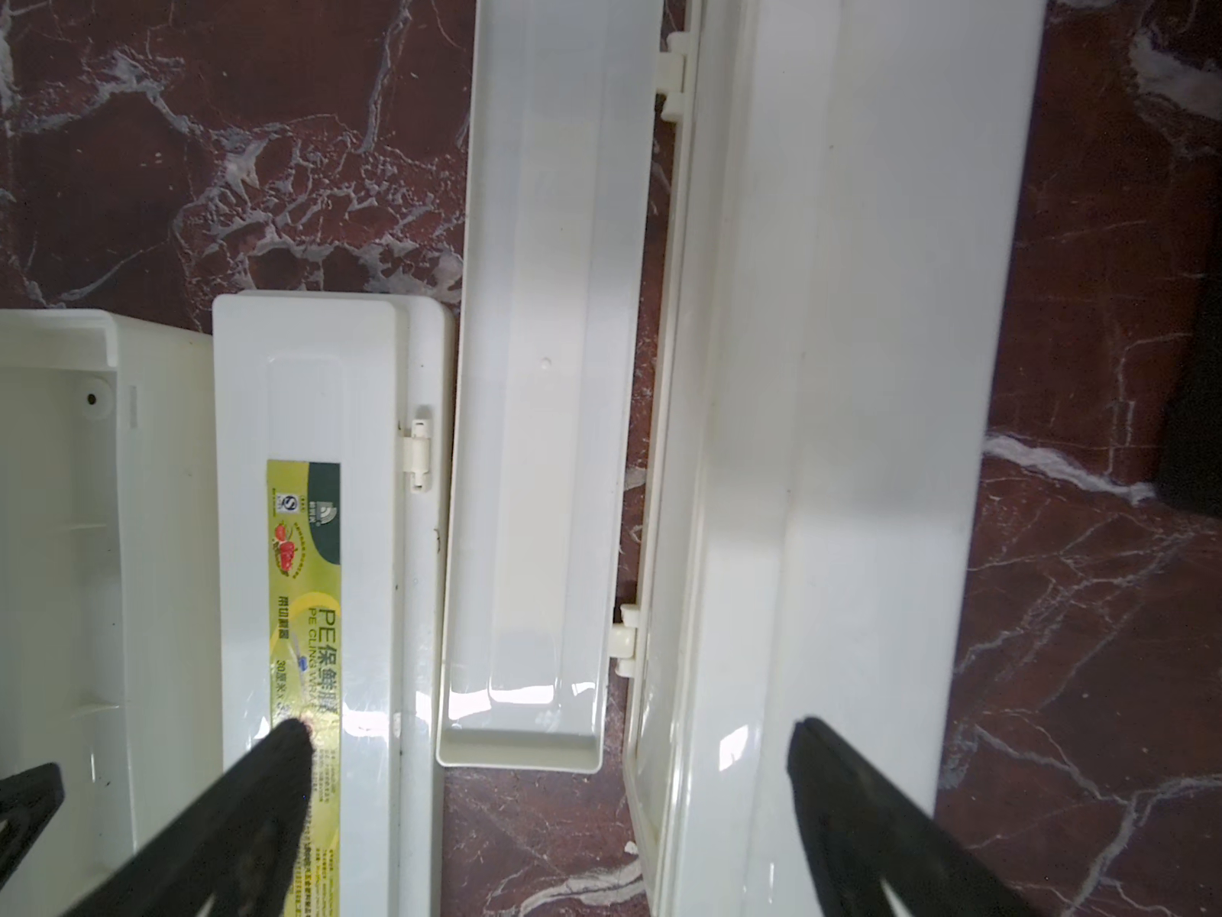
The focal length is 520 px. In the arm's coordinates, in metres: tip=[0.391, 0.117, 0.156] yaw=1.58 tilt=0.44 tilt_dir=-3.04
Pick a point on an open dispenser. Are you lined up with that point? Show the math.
Open dispenser: at (817, 397)
Spot straight below the gripper: (564, 560)
Gap right in the image ≈ 0.069 m
Gap up in the image ≈ 0.063 m
Image right, in the arm's axes = (cos(yaw), sin(yaw)) = (cos(1.58), sin(1.58)) = (-0.009, 1.000)
Image up, in the arm's axes = (-sin(yaw), cos(yaw)) = (-1.000, -0.009)
Move = gap right × image right + gap up × image up = 0.069 × (-0.009, 1.000) + 0.063 × (-1.000, -0.009) = (-0.064, 0.068) m
New position = tip + move = (0.391, 0.117) + (-0.064, 0.068) = (0.327, 0.185) m
Distance to move = √((-0.064)² + 0.068²) = 0.093 m
Lined up (within 0.02 m)? 0.093 ≥ 0.02, so no
